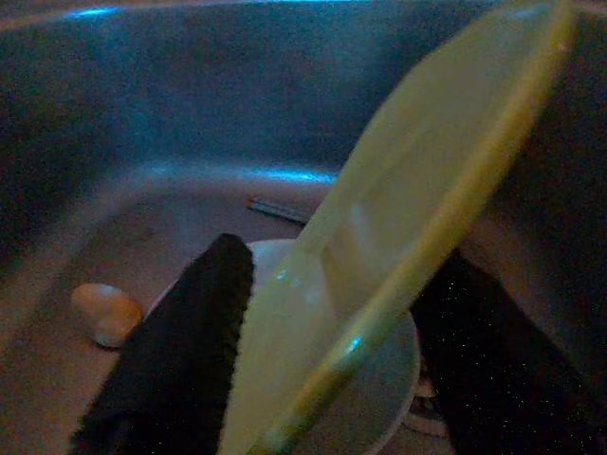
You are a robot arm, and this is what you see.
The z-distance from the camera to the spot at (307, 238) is 19 centimeters.
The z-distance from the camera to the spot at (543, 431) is 6 centimeters.
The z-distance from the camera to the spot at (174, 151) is 38 centimeters.
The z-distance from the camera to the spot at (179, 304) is 7 centimeters.
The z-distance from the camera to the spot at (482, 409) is 7 centimeters.
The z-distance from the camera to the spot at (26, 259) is 32 centimeters.
